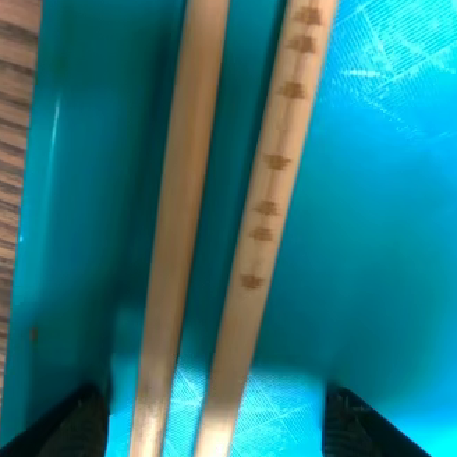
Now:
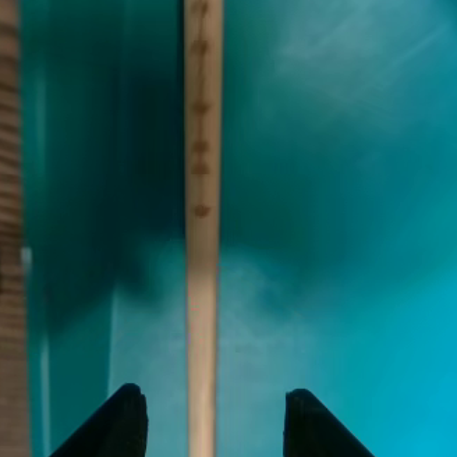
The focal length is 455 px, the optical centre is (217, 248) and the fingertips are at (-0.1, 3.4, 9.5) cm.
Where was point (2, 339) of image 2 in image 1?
out of view
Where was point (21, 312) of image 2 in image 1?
[0, 356]
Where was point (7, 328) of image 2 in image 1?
out of view
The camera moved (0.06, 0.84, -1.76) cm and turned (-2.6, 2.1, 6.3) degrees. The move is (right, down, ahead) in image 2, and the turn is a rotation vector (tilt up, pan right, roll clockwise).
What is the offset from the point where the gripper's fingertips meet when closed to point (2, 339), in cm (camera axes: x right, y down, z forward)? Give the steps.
In image 1: out of view, so can't triangulate
Depth by eye ≈ 12.0 cm
Right of the camera = (x − centre x) × depth ÷ focal length = (2 − 217) × 12.0 ÷ 455 = -5.7 cm
Down from the camera = (y − centre y) × depth ÷ focal length = (339 − 248) × 12.0 ÷ 455 = 2.4 cm
Offset = (right, down, depth) − fingertips = (-5.7, 2.4, 12.0) − (-0.1, 3.4, 9.5) = (-5.6, -1.0, 2.5) cm
Between the fingers? no
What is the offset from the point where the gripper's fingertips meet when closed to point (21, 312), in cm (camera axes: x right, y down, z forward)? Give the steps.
In image 1: (0, 356)
Lens distortion: small
Without the rotation = (0, 356) rotated by (2.6, -2.1, -6.3) degrees = (-6, 360)
Parallax in y = 360 − 312 = 48 px
Pixels from centre = 360 − 248 = 112 px
Depth = (focal length × move down − pixels from centre × move ahead) ÷ parallax = (455 × 0.84 − 112 × (-1.76)) ÷ 48 = (382.2 − (-197.12)) ÷ 48 = 579.32 ÷ 48 = 12.1 cm
Right of the camera = (x − centre x) × depth ÷ focal length = (21 − 217) × 12.1 ÷ 455 = -5.2 cm
Down from the camera = (y − centre y) × depth ÷ focal length = (312 − 248) × 12.1 ÷ 455 = 1.7 cm
Offset = (right, down, depth) − fingertips = (-5.2, 1.7, 12.1) − (-0.1, 3.4, 9.5) = (-5.1, -1.7, 2.6) cm
Between the fingers? no
